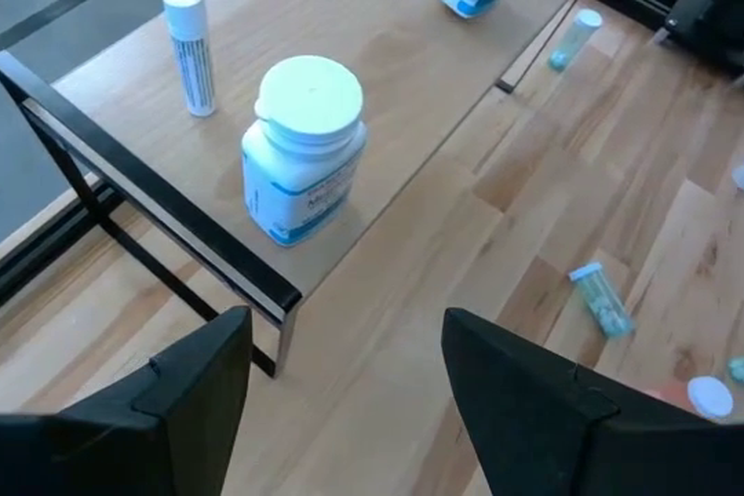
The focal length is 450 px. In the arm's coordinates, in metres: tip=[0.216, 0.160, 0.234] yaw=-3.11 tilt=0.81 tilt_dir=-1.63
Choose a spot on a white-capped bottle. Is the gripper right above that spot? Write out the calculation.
White-capped bottle: pixel (305, 138)
Going straight down, the gripper lands at: (301, 423)
Error right in the image ~ -0.012 m
Error up in the image ~ 0.076 m
Image right, in the arm's axes = (cos(yaw), sin(yaw)) = (cos(-3.11), sin(-3.11)) = (-1.000, -0.032)
Image up, in the arm's axes = (-sin(yaw), cos(yaw)) = (0.032, -1.000)
Move = error right * image right + error up * image up = -0.012 * (-1.000, -0.032) + 0.076 * (0.032, -1.000) = (0.014, -0.076) m
New position = tip + move = (0.216, 0.160) + (0.014, -0.076) = (0.230, 0.084) m
Distance to move = sqrt(0.014**2 + (-0.076)**2) = 0.077 m
Lined up (within 0.02 m)? 0.077 >= 0.02, so no
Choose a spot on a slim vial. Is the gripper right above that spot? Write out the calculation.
Slim vial: pixel (185, 32)
Going straight down, the gripper lands at: (301, 423)
Error right in the image ~ -0.067 m
Error up in the image ~ 0.152 m
Image right, in the arm's axes = (cos(yaw), sin(yaw)) = (cos(-3.11), sin(-3.11)) = (-1.000, -0.032)
Image up, in the arm's axes = (-sin(yaw), cos(yaw)) = (0.032, -1.000)
Move = error right * image right + error up * image up = -0.067 * (-1.000, -0.032) + 0.152 * (0.032, -1.000) = (0.072, -0.150) m
New position = tip + move = (0.216, 0.160) + (0.072, -0.150) = (0.288, 0.010) m
Distance to move = sqrt(0.072**2 + (-0.150)**2) = 0.166 m
Lined up (within 0.02 m)? 0.166 >= 0.02, so no
